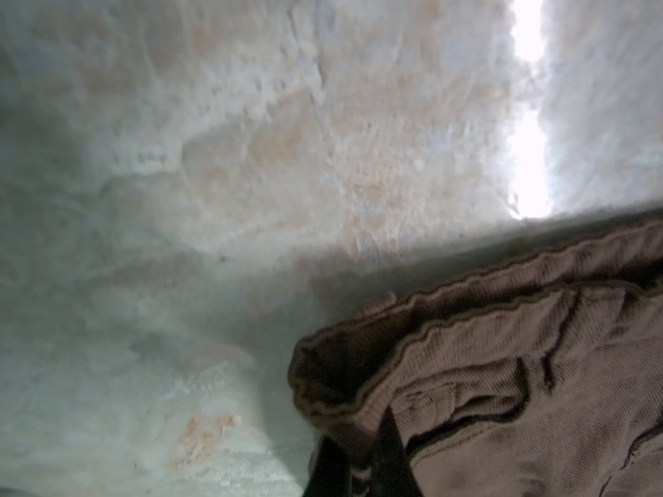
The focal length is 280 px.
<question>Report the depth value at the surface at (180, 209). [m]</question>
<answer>0.07</answer>
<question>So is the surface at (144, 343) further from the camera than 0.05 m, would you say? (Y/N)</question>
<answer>Y</answer>
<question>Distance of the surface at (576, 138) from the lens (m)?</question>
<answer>0.07</answer>
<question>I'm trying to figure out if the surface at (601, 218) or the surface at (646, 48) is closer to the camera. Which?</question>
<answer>surface at (646, 48)</answer>
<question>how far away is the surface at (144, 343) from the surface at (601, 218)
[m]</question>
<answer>0.15</answer>
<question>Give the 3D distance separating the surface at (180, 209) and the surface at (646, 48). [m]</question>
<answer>0.11</answer>
